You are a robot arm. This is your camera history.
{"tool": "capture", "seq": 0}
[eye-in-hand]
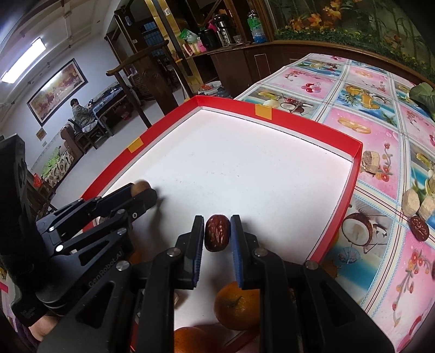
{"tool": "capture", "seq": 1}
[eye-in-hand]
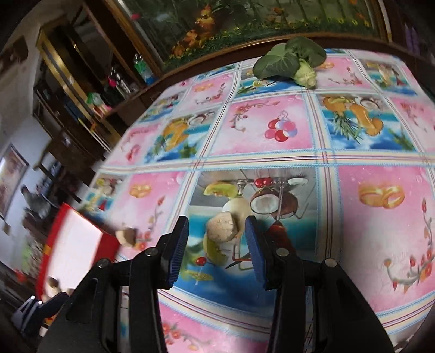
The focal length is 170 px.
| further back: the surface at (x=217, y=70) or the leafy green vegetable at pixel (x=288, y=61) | surface at (x=217, y=70) |
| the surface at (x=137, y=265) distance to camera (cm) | 6.5 |
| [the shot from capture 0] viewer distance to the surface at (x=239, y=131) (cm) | 20.9 |
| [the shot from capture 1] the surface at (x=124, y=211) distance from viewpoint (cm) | 21.7 |
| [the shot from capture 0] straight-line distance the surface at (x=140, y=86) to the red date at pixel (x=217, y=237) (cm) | 431.8 |
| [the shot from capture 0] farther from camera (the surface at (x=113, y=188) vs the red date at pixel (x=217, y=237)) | surface at (x=113, y=188) |
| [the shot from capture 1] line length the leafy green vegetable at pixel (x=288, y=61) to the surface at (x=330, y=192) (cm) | 22.3 |
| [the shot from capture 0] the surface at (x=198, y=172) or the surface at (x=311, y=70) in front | surface at (x=198, y=172) |
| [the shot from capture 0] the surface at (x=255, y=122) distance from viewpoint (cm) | 21.2 |
